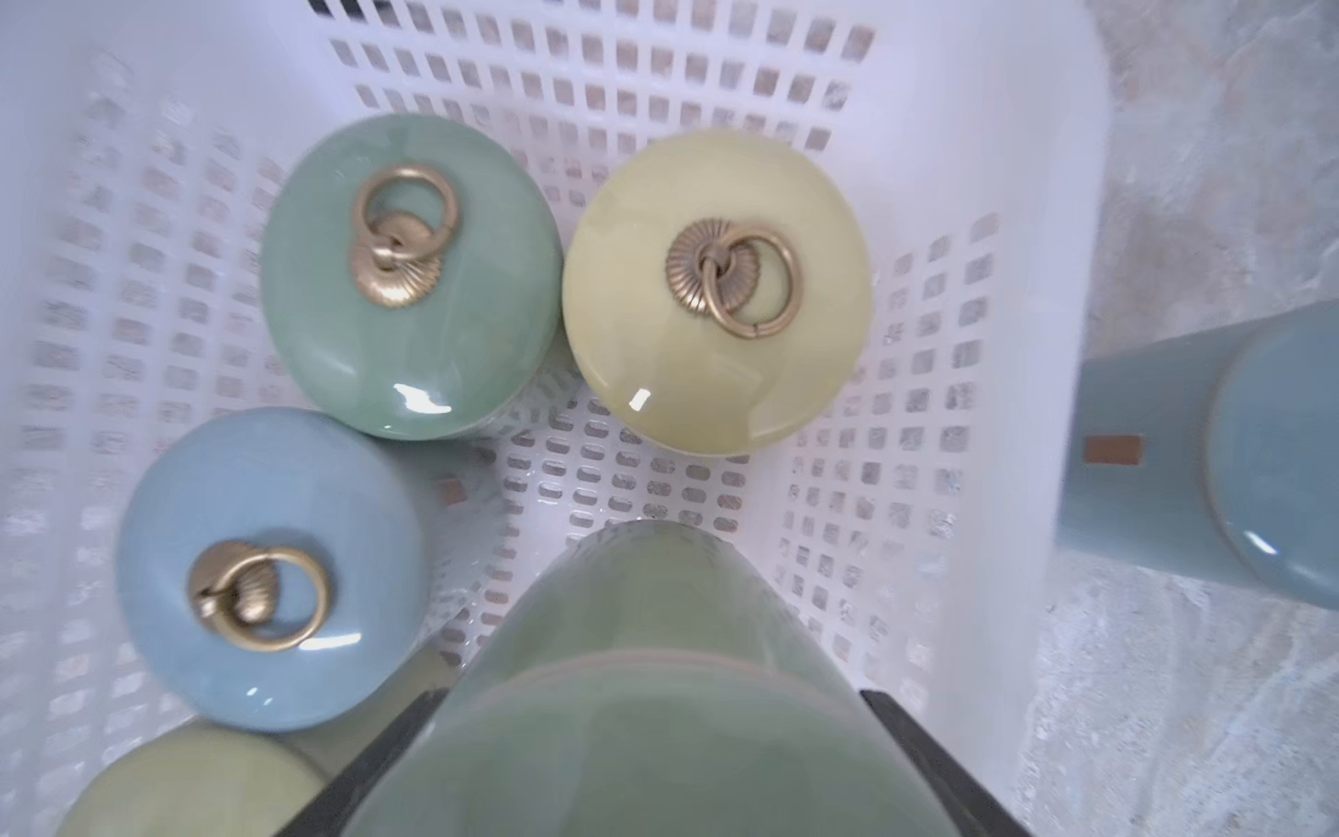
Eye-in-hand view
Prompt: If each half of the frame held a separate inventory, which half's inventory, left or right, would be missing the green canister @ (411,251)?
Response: right

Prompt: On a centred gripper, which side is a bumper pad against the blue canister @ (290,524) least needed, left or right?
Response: right

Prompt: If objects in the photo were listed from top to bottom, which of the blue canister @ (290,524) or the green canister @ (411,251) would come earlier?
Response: the green canister

